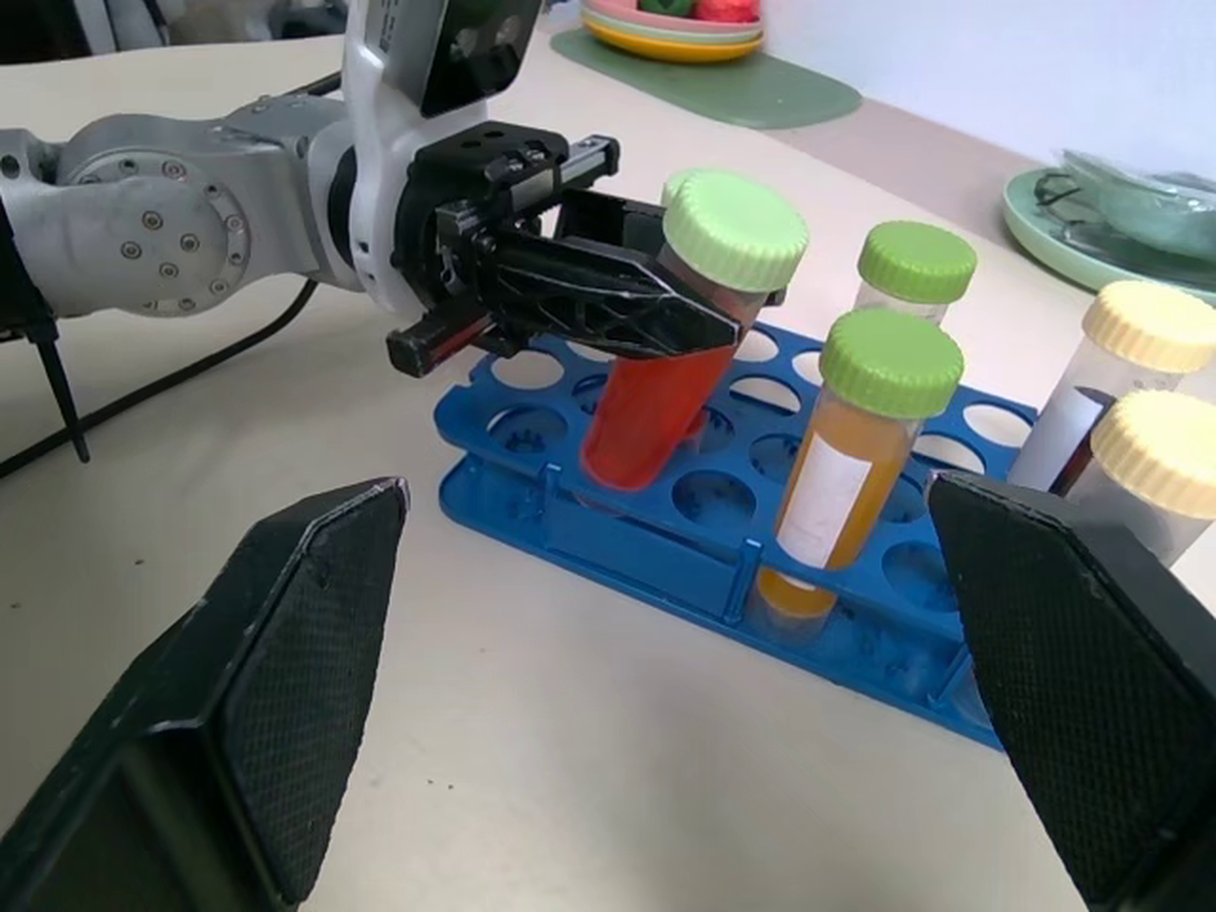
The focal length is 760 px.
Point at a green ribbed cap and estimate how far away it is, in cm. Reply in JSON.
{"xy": [888, 361], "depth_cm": 18.3}
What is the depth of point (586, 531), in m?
0.253
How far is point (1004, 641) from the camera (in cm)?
8.2
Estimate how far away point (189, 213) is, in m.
0.228
